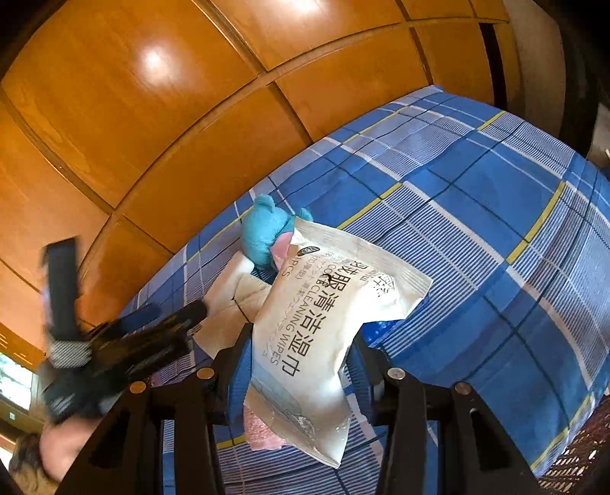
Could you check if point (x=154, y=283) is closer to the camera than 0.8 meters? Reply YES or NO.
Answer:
YES
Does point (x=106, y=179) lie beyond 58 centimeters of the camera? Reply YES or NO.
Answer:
NO
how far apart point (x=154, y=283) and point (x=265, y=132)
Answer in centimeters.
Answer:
37.8
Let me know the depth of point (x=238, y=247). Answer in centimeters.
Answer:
33.9
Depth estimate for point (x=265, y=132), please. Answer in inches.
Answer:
15.0
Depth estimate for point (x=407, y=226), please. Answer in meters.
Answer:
0.220
